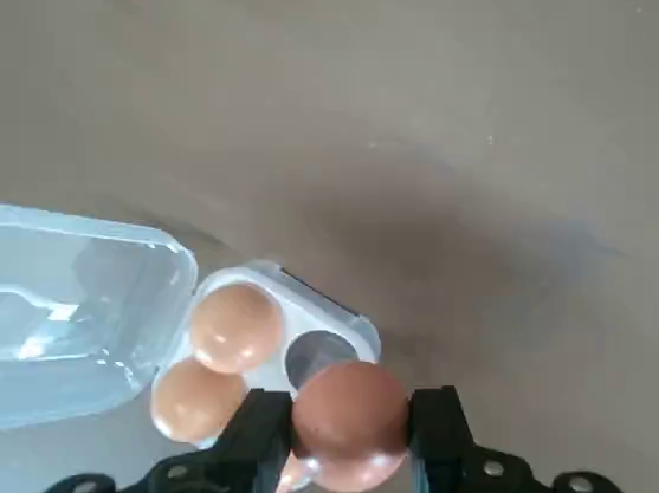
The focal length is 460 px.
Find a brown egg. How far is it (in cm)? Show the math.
Position in the image: (350, 414)
Opposite edges: (350, 362), (350, 492)
Span in the image = 492 - 362 = 130 px
True span: about 3.6 cm
Distance from the camera = focal length * true span / span in the image = 460 * 3.6 / 130 = 12.7 cm
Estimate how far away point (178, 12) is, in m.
0.238
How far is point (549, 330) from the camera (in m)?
0.247
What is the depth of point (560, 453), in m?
0.261
